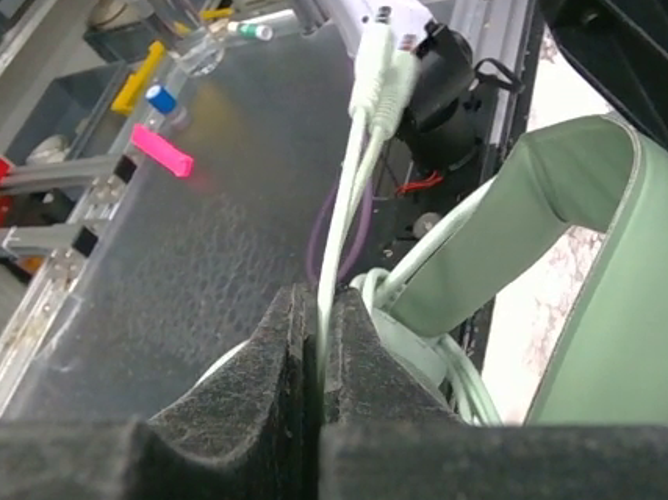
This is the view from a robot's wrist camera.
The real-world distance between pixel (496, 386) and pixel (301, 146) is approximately 0.384 m.
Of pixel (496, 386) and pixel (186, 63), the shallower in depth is pixel (496, 386).
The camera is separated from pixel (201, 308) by 0.704 m.
